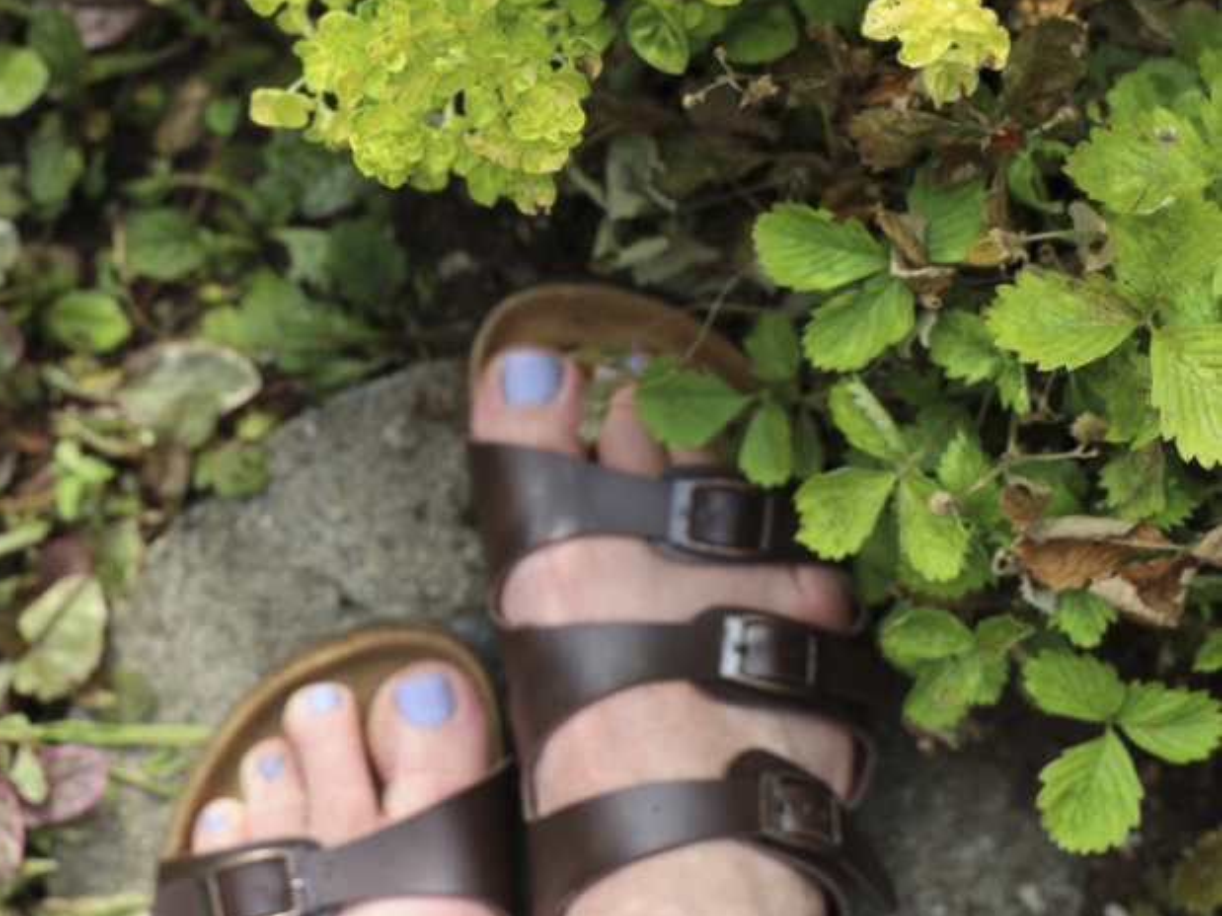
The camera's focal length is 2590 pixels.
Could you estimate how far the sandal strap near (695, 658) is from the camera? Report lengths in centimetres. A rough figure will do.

It's about 81 centimetres away.

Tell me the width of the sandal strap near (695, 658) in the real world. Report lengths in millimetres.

22 millimetres or so.

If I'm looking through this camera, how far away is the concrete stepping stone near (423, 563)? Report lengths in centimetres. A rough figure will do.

The depth is 87 centimetres.

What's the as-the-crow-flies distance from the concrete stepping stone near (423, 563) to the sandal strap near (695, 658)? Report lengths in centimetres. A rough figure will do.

They're about 11 centimetres apart.

